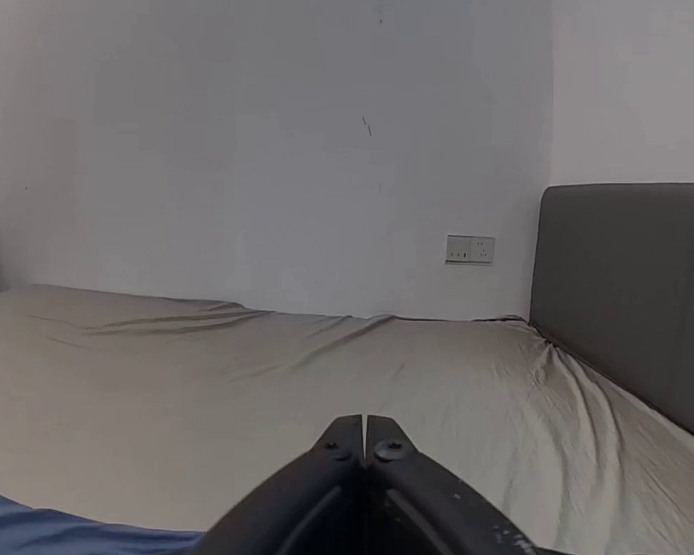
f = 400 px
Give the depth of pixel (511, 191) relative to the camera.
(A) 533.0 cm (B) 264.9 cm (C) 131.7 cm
(C)

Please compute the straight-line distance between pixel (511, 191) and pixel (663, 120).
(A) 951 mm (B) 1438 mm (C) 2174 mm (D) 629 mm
(D)

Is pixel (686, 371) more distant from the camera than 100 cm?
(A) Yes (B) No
(B)

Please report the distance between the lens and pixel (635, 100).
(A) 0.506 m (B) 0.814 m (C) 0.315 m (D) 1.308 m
(B)

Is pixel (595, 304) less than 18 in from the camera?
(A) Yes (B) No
(B)

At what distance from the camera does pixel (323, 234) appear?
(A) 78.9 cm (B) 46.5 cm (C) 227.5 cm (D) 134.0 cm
(D)

